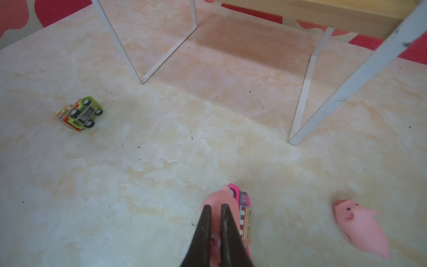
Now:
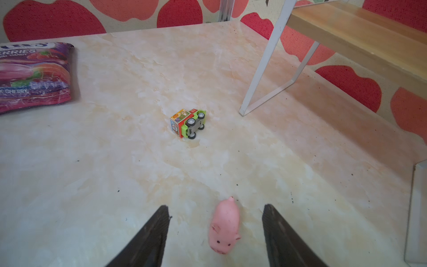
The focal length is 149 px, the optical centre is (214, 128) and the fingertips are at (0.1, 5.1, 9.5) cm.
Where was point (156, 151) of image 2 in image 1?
[56, 153]
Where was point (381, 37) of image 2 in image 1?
out of view
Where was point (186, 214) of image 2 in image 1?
[92, 191]
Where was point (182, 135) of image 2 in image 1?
[78, 128]
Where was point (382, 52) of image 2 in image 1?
out of view
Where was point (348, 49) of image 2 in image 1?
out of view
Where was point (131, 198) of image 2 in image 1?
[36, 202]
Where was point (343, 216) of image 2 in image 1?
[238, 130]
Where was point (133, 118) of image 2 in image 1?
[26, 134]
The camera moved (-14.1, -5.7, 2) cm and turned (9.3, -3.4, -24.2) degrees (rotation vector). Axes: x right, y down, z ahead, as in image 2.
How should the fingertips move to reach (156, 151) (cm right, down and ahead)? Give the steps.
In image 1: (56, 153)
Lens distortion: small
Without the rotation = (56, 153) rotated by (-9.3, 3.4, 24.2) degrees = (72, 113)
Shift in x = 72 - 156 = -84 px
Pixels from centre = 72 - 214 = -142 px
Depth = (focal length · move right - pixels from centre · move ahead) / shift = (149 · (-14.1) - (-142) · 2) / (-84) = (-2100.9 - (-284)) / (-84) = -1816.9 / (-84) = 21.6 cm
Right of the camera ≈ -8.4 cm
Down from the camera ≈ 3.1 cm
From the fingertips = (right, down, depth) - fingertips = (-8.4, 3.1, 21.6) - (0.1, 5.1, 9.5) = (-8.5, -2.0, 12.1) cm
Between the fingers? no
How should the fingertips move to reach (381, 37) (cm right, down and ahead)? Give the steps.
In image 1: out of view, so can't triangulate
Depth by eye ≈ 16.4 cm
Right of the camera ≈ 18.5 cm
Down from the camera ≈ -9.3 cm
From the fingertips = (right, down, depth) - fingertips = (18.5, -9.3, 16.4) - (0.1, 5.1, 9.5) = (18.4, -14.4, 6.9) cm
Between the fingers? no
